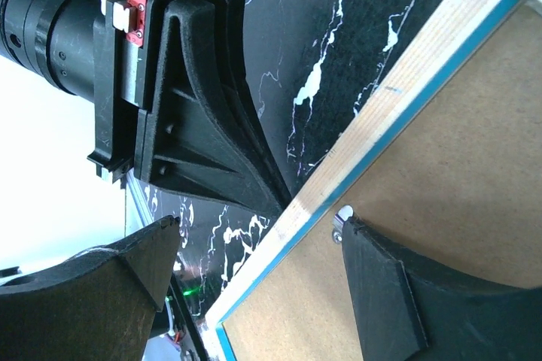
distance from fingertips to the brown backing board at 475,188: 3 in
